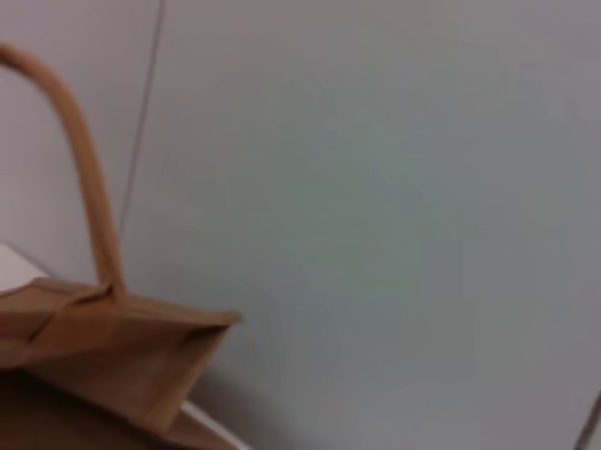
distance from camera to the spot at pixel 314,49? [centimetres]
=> approx. 38.8 cm
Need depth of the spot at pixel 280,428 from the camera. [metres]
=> approx. 0.445 m
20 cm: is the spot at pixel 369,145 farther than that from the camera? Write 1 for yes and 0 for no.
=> 1
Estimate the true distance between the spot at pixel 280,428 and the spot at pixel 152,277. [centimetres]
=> approx. 17.6 cm
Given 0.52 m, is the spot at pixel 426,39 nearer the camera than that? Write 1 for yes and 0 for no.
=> 1
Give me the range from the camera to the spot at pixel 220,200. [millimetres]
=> approx. 454 mm
